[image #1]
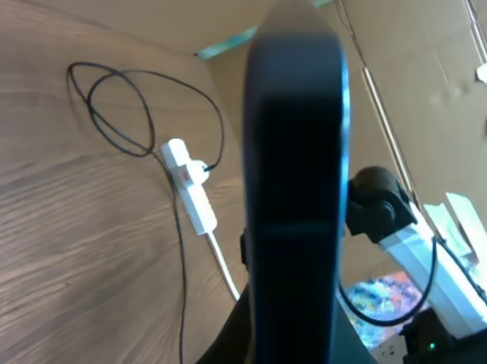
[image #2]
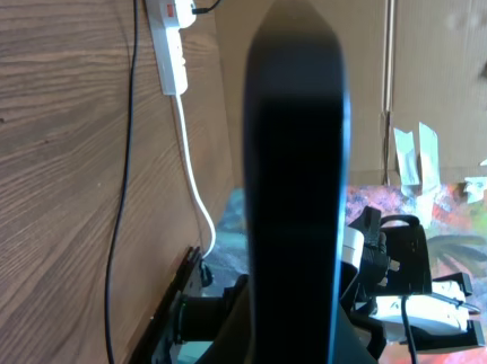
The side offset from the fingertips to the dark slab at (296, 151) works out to 1 mm right.
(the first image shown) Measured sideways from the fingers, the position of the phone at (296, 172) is 1 mm right.
